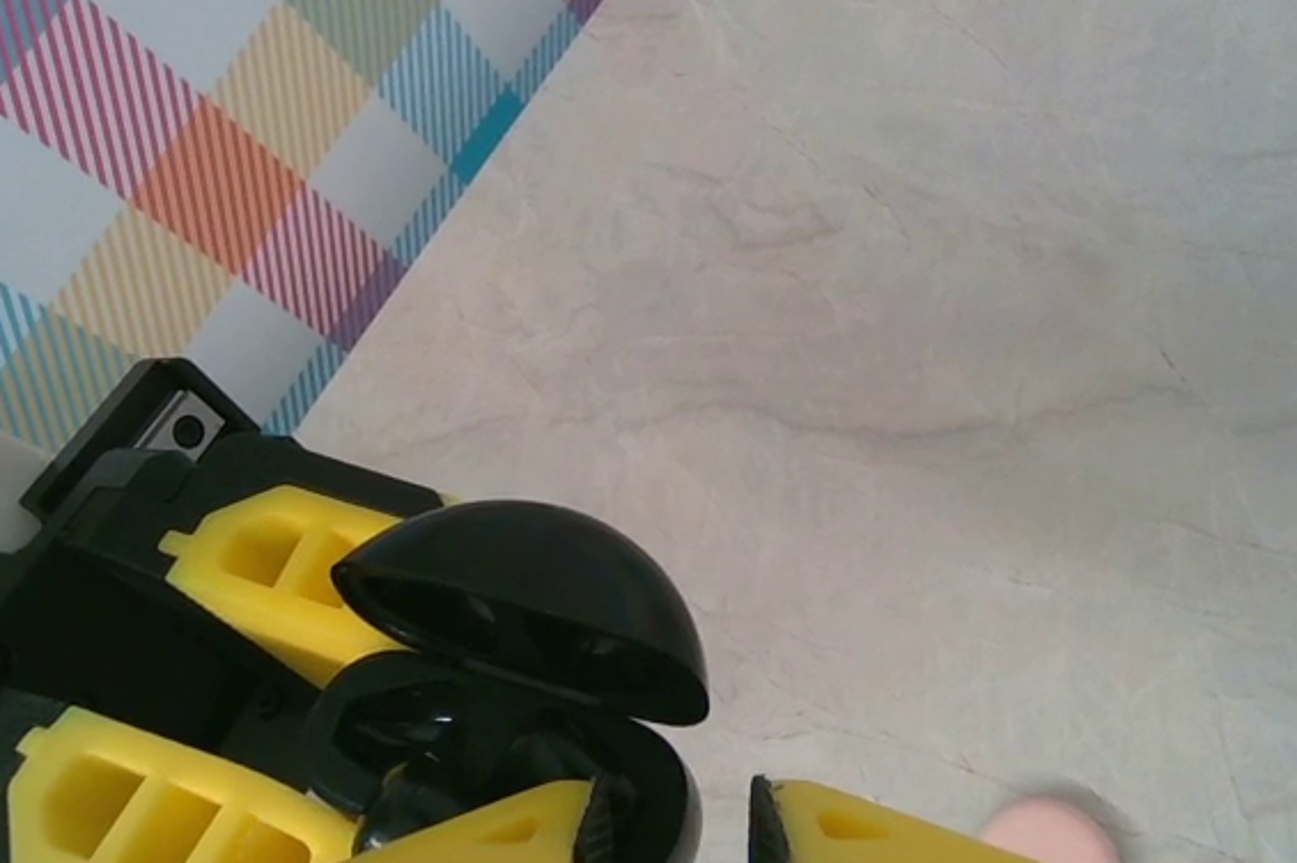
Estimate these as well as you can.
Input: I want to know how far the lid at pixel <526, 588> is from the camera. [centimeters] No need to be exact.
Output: Somewhere near 10 centimeters.
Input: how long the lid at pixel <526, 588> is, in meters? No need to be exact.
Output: Maybe 0.04 meters.
